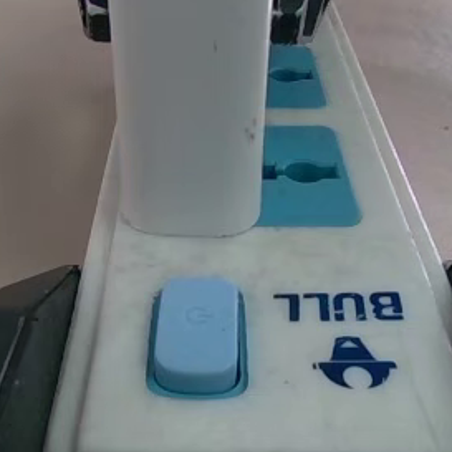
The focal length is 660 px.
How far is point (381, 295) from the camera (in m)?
0.096
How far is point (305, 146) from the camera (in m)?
0.129
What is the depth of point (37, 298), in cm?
8.7
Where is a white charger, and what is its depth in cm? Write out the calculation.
Position in the image: (192, 55)
Opposite edges: (113, 57), (267, 57)
Span in the image = 267 - 113 = 154 px
Physical span: about 2.1 cm
Depth = focal length * physical span / span in the image = 660 * 2.1 / 154 = 9.0 cm
